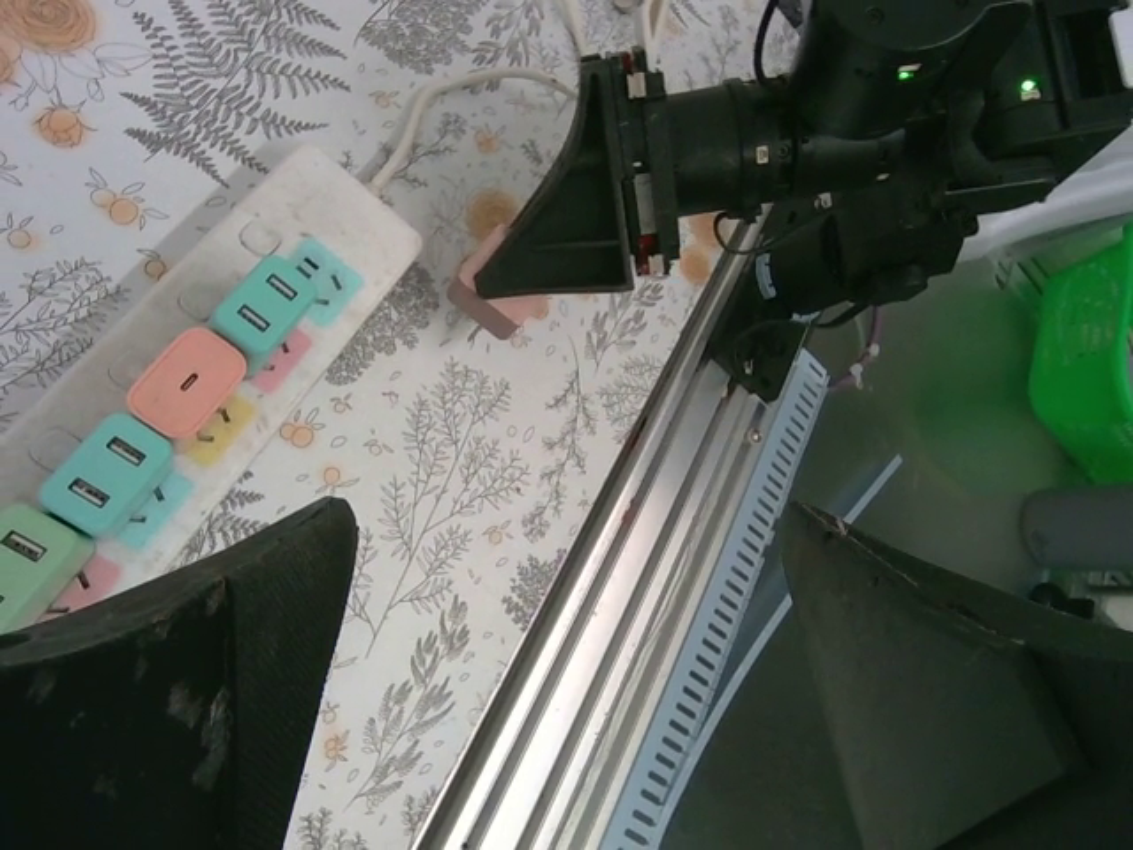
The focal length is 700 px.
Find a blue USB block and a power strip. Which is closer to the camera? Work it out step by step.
Blue USB block: at (115, 468), depth ≈ 24.2 cm
Power strip: at (308, 199), depth ≈ 34.0 cm
Comparison: 24.2 < 34.0
Closer to the camera: blue USB block
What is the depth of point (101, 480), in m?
0.240
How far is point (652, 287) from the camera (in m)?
0.485
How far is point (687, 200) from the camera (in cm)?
31.7
